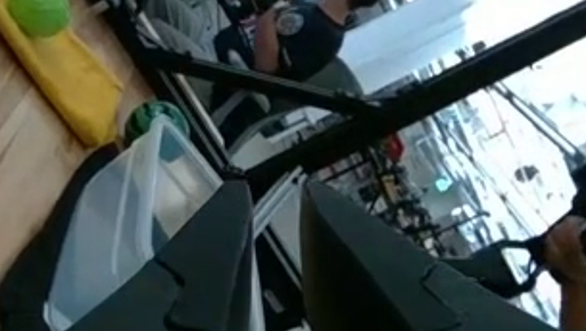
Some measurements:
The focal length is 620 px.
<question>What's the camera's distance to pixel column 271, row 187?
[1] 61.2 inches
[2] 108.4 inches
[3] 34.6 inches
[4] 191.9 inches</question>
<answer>[3] 34.6 inches</answer>
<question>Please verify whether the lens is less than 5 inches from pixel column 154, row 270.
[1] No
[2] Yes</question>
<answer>[2] Yes</answer>
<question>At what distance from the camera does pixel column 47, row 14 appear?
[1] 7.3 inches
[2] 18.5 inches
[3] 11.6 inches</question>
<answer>[2] 18.5 inches</answer>
